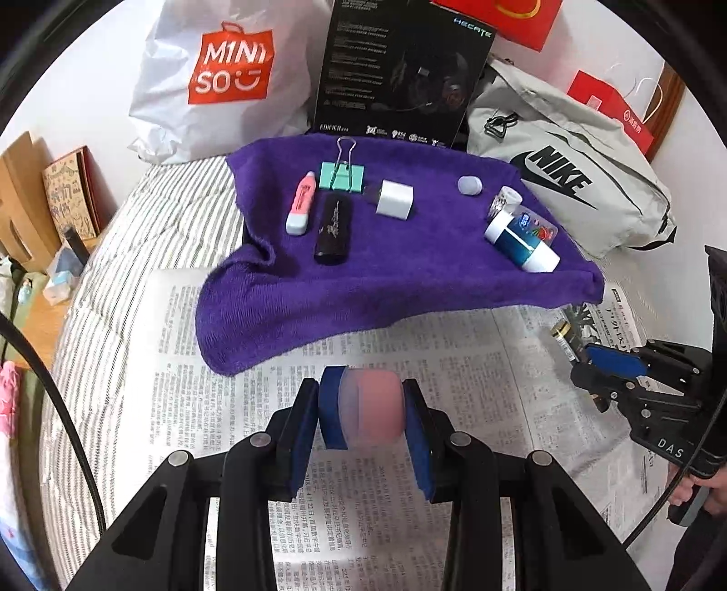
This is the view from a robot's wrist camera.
Q: Which of the point at 467,528 or the point at 261,358 is the shorter distance from the camera?
A: point at 467,528
Q: What's the camera-distance offset of the point at 309,122 beyond the point at 250,364, in metres? Just the number.
A: 0.162
Q: Check whether the distance from the camera to the point at 219,333 exceeds 0.08 m.
A: yes
Q: If I'm looking through this camera, how far away is the point at 263,374, in metres? Just the number.
A: 0.155
Q: What is the distance between the camera and the point at 259,428, in metres? Just the number.
A: 0.137
Q: How far apart, point to point, are the point at 259,428 and the point at 250,364, in metres? Just the number.
A: 0.038
Q: What is the distance between the point at 261,358 and the point at 467,528, measured point to point, in metres? Just the number.
A: 0.140
